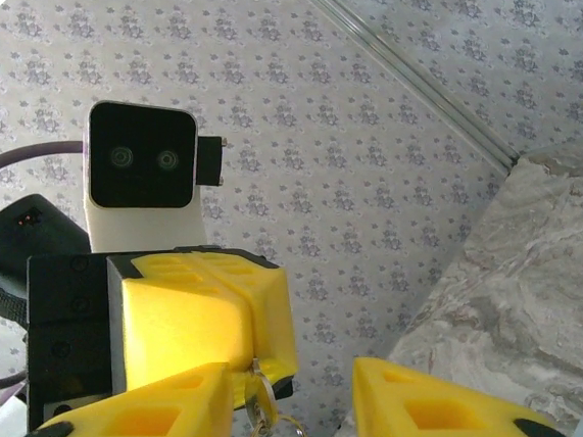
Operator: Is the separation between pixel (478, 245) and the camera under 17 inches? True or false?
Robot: False.
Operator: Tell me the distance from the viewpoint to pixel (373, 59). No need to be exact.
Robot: 33 inches.
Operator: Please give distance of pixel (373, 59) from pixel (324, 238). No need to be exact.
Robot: 15 inches.
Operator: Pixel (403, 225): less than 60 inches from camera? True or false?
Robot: True.
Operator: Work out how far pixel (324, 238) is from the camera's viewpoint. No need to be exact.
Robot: 31 inches.
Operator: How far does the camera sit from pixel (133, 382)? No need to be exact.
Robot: 4 inches.
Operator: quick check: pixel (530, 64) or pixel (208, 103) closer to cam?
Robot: Pixel (530, 64).
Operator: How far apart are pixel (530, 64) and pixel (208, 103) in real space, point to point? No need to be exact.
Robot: 22 inches.
